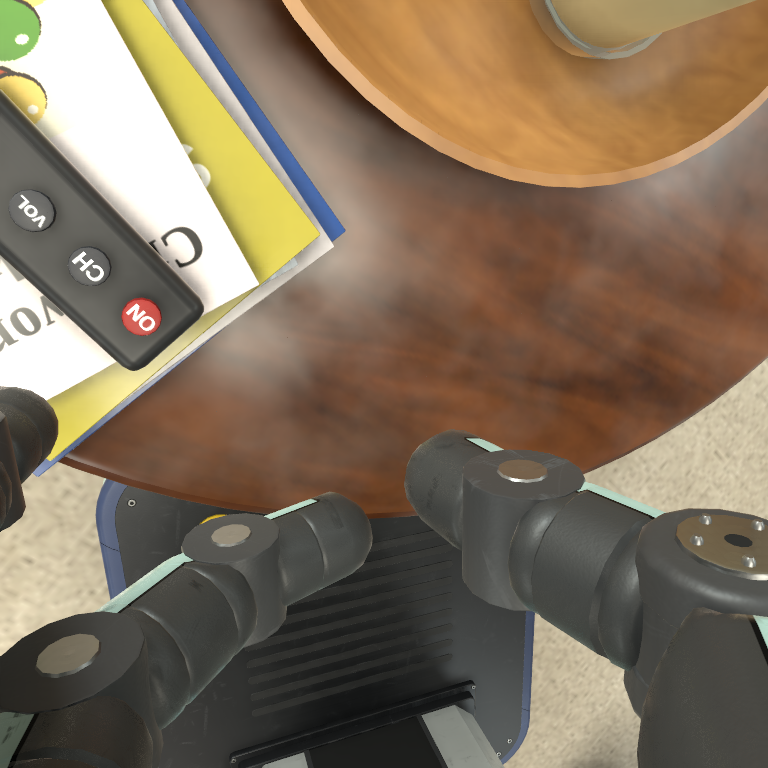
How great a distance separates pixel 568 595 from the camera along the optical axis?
0.334ft

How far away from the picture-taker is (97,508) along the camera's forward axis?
1.874 feet

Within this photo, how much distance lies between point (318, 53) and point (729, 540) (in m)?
0.30

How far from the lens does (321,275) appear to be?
1.098 ft

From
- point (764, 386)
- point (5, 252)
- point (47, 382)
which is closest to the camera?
point (5, 252)

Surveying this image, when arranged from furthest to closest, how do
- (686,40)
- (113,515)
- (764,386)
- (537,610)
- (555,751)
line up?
(555,751)
(764,386)
(113,515)
(686,40)
(537,610)

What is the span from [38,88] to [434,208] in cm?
19.5

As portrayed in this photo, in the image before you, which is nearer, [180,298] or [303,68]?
[180,298]

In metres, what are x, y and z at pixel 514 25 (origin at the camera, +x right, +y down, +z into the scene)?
(0.069, -0.190, 0.325)

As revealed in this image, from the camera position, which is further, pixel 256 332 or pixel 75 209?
pixel 256 332

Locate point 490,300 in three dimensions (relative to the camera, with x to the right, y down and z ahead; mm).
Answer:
(65, -51, 373)

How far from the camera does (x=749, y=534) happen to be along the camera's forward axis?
0.301ft

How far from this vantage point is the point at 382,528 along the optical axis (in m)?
0.68

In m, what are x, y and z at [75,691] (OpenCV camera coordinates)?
(-0.046, 0.046, 0.092)

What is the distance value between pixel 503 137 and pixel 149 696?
29.6cm

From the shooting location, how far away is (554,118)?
1.105ft

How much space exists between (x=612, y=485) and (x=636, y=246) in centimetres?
81.6

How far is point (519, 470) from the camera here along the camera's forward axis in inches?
4.87

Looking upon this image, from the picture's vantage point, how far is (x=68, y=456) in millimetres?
318

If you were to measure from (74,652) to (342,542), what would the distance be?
6.1 centimetres

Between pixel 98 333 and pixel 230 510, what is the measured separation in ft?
1.25

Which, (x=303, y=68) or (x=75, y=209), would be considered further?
(x=303, y=68)

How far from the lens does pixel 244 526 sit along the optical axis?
0.454 ft
